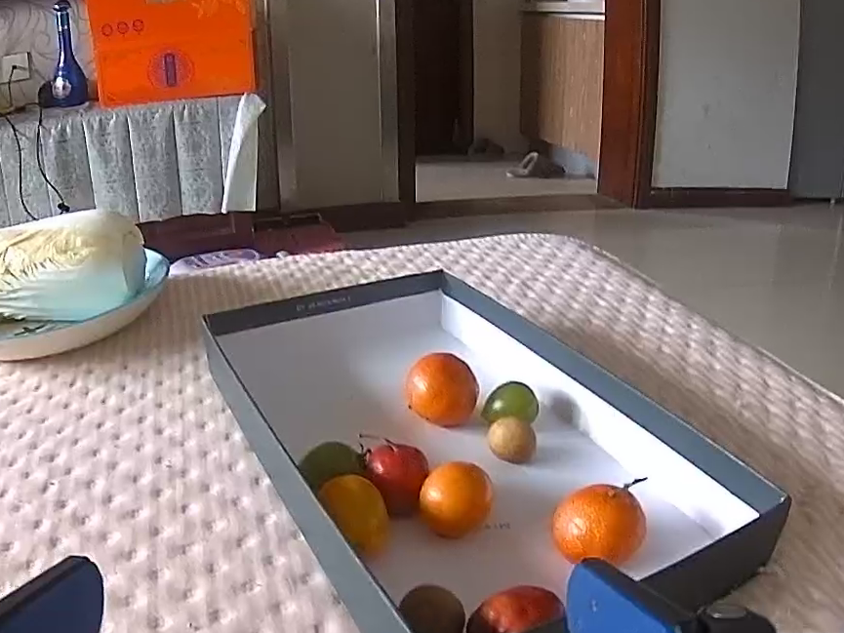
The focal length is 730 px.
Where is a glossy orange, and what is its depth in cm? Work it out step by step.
Location: (442, 388)
Endpoints: (407, 375), (477, 401)
Apparent span = √((477 − 407)² + (401 − 375)²) = 75 px
Real span ≈ 4.0 cm
Depth = focal length × real span ÷ apparent span = 730 × 4.0 ÷ 75 = 38.9 cm
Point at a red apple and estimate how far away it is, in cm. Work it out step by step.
Location: (398, 471)
Endpoints: (396, 443), (396, 517)
Apparent span = 517 − 443 = 74 px
Real span ≈ 3.3 cm
Depth = focal length × real span ÷ apparent span = 730 × 3.3 ÷ 74 = 32.6 cm
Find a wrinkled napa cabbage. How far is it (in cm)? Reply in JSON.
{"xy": [32, 269], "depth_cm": 51.0}
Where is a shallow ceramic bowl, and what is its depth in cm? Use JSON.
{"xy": [47, 339], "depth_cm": 47.7}
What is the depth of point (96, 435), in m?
0.41
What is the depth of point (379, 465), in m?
0.33
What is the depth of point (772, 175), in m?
2.69
